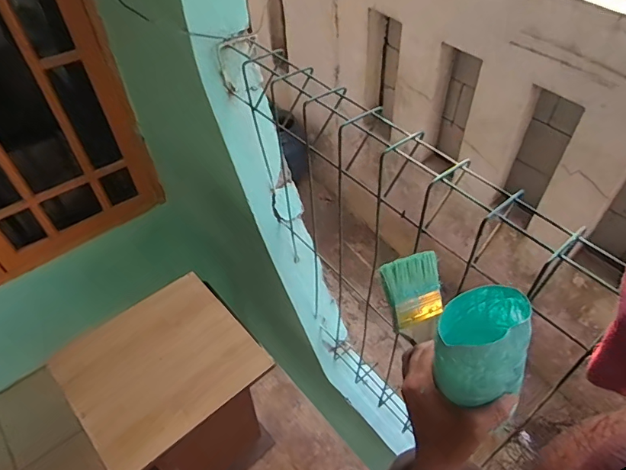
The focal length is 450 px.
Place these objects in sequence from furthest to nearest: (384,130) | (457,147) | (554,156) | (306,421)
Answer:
(384,130), (457,147), (554,156), (306,421)

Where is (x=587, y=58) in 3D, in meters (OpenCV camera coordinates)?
(0.906, -0.582, 1.412)

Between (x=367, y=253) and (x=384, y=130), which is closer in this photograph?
(x=384, y=130)

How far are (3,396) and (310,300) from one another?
5.617 feet

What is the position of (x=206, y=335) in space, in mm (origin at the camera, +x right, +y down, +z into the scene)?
(-220, 209, 946)

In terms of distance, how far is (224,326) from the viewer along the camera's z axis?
37.38 inches

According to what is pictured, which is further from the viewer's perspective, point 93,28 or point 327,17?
point 327,17

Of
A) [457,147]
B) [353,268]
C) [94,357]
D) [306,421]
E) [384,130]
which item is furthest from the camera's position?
[353,268]

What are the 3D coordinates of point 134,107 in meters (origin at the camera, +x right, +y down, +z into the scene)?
(-0.677, -0.487, 1.755)

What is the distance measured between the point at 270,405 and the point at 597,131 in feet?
4.689

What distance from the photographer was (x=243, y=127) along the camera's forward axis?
113.2 cm

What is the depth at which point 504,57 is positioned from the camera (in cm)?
164.3

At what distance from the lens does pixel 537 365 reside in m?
2.301

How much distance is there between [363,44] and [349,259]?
1254 millimetres

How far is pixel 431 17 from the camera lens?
177.0cm

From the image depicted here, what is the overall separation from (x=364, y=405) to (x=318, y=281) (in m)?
0.463

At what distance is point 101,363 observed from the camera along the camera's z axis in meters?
0.903

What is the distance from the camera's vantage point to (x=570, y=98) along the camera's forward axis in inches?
59.70

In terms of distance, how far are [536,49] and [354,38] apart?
3.056 feet

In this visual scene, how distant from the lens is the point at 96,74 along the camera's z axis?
1641 millimetres

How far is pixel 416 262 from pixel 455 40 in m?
1.537

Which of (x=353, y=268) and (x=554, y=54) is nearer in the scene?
(x=554, y=54)

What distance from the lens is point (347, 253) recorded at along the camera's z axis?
2829 millimetres
